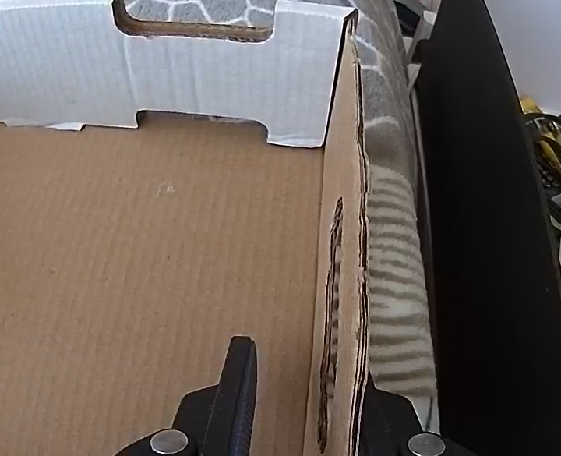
From this vantage point, how far off is point (x=89, y=43)? In centimetres, please. Digits only.
=> 15.2
If you measured from the camera, would point (x=192, y=409) or point (x=153, y=283) be closer?
=> point (x=192, y=409)
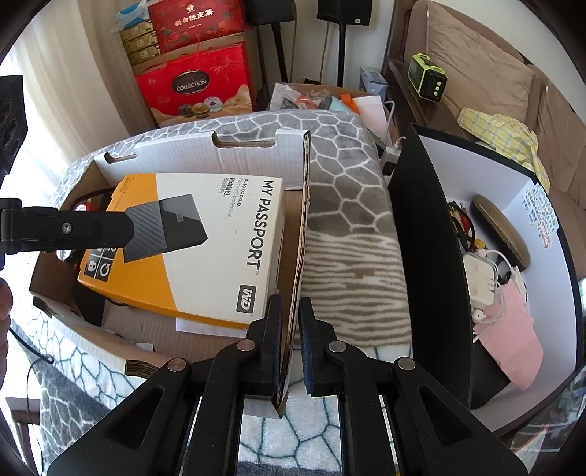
From this vantage point, how far off is point (x=414, y=197)? In centimetres, please. Digits only.
=> 21.8
If you measured from the camera, would point (x=181, y=141) or point (x=149, y=195) be closer?
=> point (x=149, y=195)
